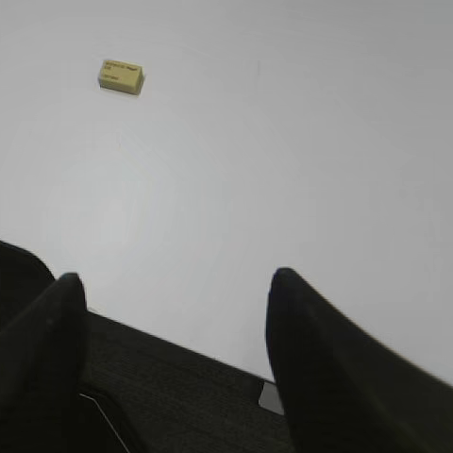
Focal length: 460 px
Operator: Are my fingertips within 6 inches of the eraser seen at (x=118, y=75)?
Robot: no
